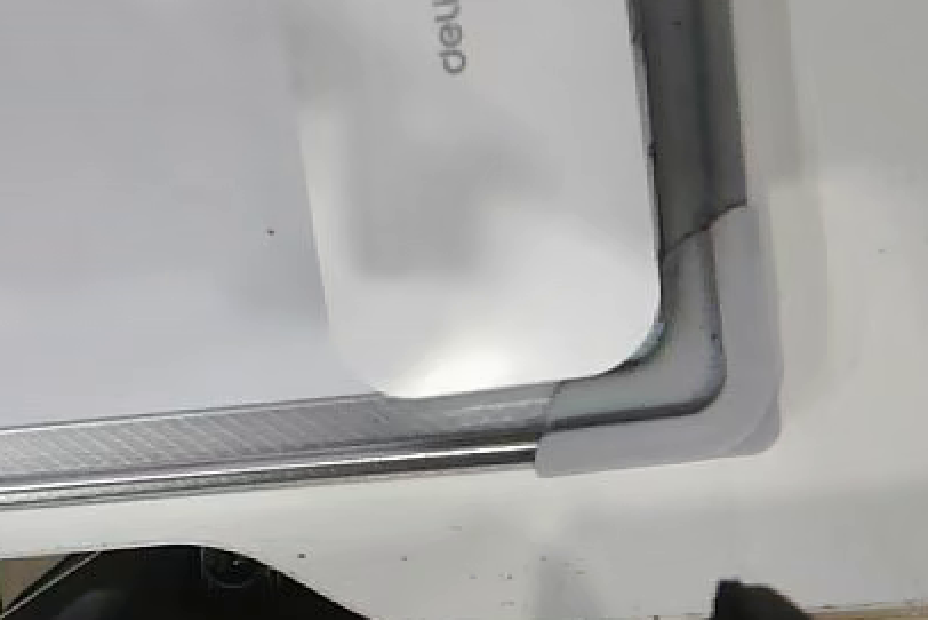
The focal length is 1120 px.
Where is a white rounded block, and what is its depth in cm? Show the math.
Location: (472, 149)
Edge pixels: (305, 166), (644, 120)
Apparent size = sqrt((644 - 305)^2 + (166 - 120)^2) = 342 px
Real size ≈ 6.1 cm
Distance from the camera = focal length * real size / apparent size = 1120 * 6.1 / 342 = 20.0 cm
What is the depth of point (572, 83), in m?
0.195
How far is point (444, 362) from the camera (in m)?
0.208
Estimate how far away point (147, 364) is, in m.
0.246
